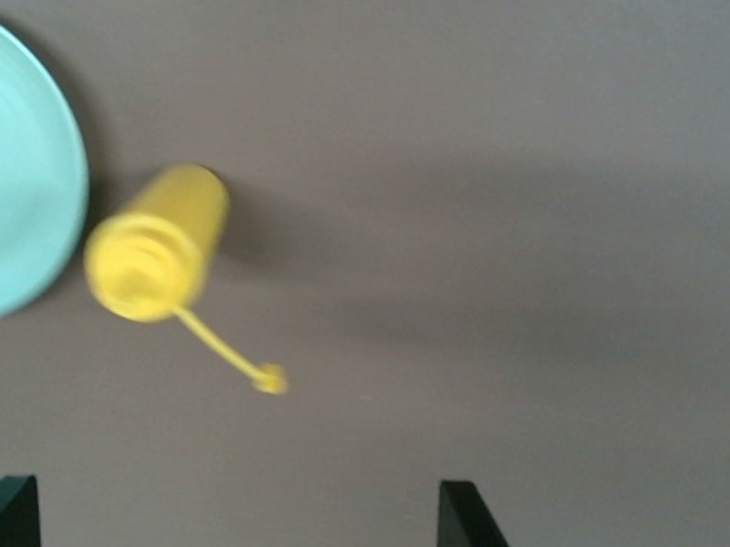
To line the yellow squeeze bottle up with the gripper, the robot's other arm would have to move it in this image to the right.
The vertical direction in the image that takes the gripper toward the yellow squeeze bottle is up.
